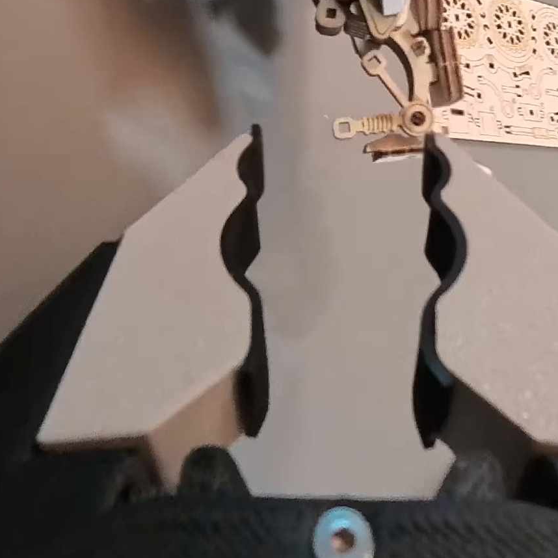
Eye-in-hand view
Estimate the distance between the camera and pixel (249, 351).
I'd say 7.7 centimetres.

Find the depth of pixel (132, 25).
The camera is 17.9 centimetres from pixel (132, 25).

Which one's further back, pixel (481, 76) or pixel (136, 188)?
Pixel (481, 76), it's more distant.

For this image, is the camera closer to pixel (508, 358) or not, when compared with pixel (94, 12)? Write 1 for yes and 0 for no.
1

